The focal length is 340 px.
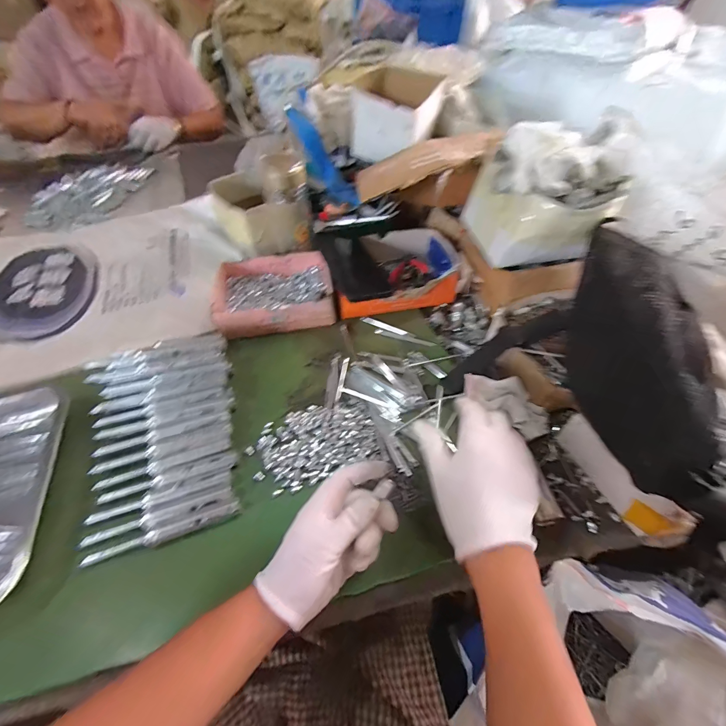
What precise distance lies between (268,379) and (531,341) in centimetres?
34.7

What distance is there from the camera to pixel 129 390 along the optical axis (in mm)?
416

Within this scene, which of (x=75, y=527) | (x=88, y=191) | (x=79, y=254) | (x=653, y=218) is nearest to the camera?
(x=75, y=527)

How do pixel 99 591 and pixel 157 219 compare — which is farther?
pixel 157 219

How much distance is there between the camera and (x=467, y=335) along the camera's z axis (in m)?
0.507

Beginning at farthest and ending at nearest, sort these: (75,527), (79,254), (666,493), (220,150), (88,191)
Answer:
1. (220,150)
2. (88,191)
3. (79,254)
4. (75,527)
5. (666,493)

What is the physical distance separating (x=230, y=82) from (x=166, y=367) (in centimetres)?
246.5

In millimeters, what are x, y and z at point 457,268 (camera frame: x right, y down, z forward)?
(143, -143, 513)

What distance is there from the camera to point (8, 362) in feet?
1.671

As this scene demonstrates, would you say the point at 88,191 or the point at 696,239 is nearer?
the point at 696,239

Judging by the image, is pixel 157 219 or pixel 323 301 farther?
pixel 157 219

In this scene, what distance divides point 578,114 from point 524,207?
33.73 inches

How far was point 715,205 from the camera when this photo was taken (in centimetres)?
51.5

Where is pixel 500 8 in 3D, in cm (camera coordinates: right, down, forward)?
(50.1, -129.4, 123.4)

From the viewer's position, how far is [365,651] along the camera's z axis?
0.396 meters

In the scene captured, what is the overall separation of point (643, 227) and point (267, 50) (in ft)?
7.899

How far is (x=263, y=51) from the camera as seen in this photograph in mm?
2019

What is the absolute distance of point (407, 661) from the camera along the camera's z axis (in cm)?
39.7

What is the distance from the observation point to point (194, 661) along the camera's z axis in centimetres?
24.9

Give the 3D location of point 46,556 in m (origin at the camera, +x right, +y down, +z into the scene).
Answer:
(-0.308, 0.189, 0.330)

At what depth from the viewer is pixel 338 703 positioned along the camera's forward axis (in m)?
0.380

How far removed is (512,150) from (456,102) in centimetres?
39.3

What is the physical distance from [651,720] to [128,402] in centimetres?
70.8
